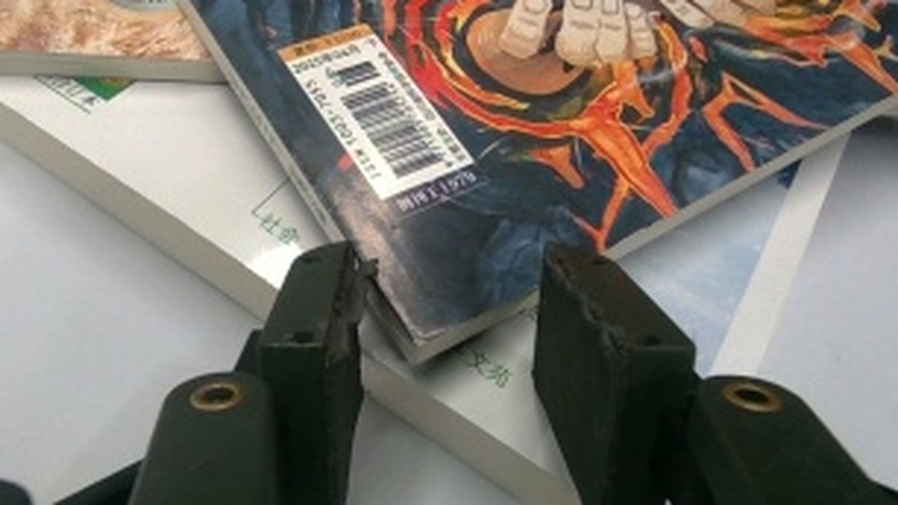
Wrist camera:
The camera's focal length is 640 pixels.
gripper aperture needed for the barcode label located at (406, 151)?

Around 16 mm, I'd say.

